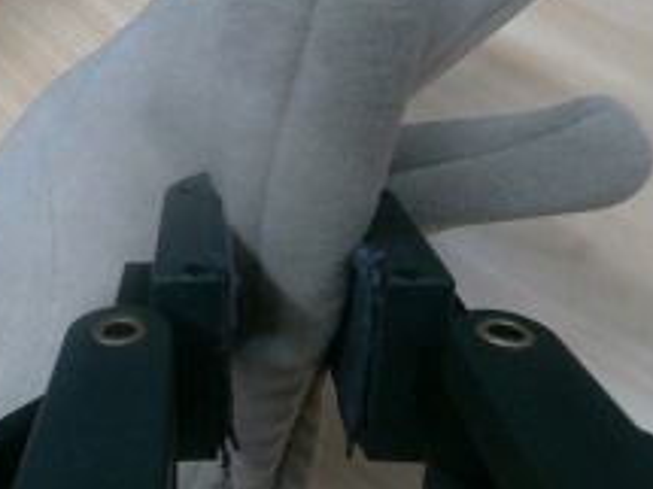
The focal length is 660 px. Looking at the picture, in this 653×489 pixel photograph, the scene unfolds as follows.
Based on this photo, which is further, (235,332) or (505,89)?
(505,89)

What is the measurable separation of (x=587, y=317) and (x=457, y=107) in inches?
2.87

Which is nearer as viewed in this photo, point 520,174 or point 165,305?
point 165,305

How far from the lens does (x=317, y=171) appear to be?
0.084m

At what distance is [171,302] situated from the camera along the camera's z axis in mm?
73

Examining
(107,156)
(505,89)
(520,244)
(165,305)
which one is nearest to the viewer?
(165,305)

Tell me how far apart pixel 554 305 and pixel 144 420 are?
150mm

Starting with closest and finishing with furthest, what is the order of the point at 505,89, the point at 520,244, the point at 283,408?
1. the point at 283,408
2. the point at 520,244
3. the point at 505,89

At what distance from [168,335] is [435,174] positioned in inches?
1.99

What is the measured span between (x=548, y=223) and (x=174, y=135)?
0.123 m

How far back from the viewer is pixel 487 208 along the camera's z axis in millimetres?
103

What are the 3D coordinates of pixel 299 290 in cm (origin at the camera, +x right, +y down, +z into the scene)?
(-0.4, 0.6, 8.8)

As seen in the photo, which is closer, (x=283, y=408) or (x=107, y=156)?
(x=283, y=408)

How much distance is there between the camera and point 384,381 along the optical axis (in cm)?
8.1

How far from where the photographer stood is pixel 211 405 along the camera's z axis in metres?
0.078

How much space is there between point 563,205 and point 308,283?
42 mm

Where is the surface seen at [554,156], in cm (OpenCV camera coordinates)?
(3.2, -1.3, 10.2)

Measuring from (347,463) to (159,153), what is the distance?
0.302ft

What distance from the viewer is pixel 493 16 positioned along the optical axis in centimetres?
11.6

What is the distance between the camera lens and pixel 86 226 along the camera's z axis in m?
0.126

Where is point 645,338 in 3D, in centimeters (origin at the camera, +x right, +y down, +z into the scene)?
(7.8, 2.3, 18.4)

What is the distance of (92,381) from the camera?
6.1 cm

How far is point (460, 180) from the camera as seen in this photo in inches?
4.00
